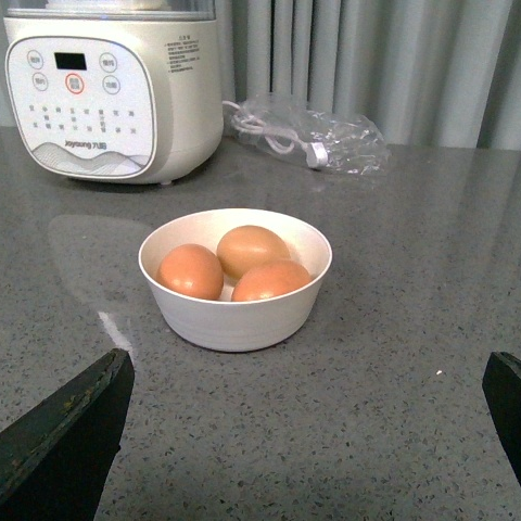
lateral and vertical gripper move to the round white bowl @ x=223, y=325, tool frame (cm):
left: 3.1, then down: 7.5
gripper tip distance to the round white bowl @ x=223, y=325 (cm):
13.7
